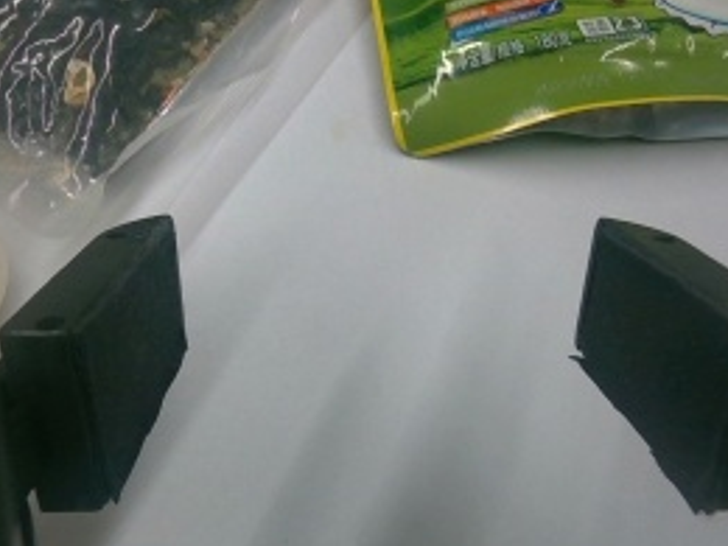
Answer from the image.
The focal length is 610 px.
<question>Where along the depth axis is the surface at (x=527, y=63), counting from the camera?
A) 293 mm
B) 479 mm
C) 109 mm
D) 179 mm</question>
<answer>D) 179 mm</answer>
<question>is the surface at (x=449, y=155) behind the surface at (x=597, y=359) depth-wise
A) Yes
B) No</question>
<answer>A) Yes</answer>
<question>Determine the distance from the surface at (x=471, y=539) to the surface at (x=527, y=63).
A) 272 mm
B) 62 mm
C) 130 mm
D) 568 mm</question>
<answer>C) 130 mm</answer>
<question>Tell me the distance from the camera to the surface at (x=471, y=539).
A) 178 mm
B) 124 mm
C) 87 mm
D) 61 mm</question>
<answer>B) 124 mm</answer>
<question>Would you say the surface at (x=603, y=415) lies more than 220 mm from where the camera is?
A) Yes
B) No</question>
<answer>B) No</answer>
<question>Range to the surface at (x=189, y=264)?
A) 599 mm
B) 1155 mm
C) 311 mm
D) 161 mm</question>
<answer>D) 161 mm</answer>
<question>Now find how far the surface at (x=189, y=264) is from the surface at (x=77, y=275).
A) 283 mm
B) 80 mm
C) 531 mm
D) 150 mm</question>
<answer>B) 80 mm</answer>
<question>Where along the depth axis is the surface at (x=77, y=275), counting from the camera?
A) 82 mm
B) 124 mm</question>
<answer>A) 82 mm</answer>
